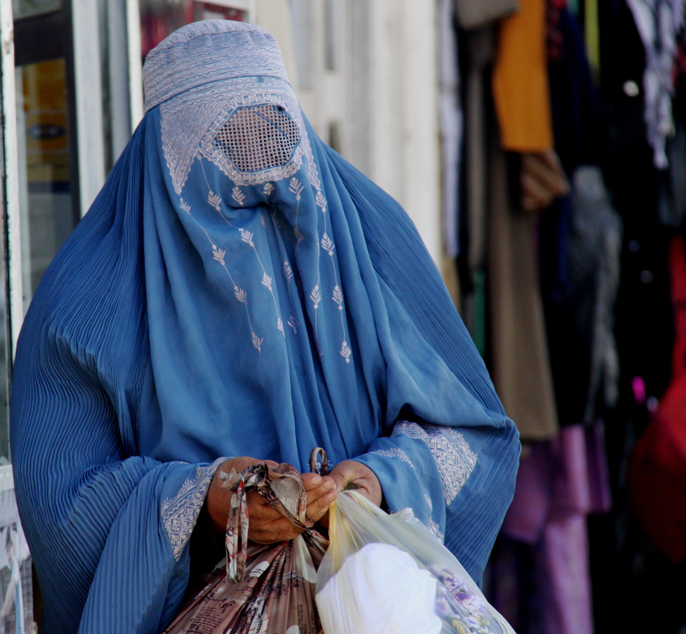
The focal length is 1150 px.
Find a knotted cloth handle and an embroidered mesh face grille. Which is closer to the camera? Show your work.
Knotted cloth handle: at (274, 495), depth ≈ 136.3 cm
Embroidered mesh face grille: at (258, 138), depth ≈ 155.1 cm
Compare the depths: 136.3 < 155.1
Closer: knotted cloth handle
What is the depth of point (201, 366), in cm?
154.7
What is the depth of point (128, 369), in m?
1.536
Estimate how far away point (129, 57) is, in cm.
224.7
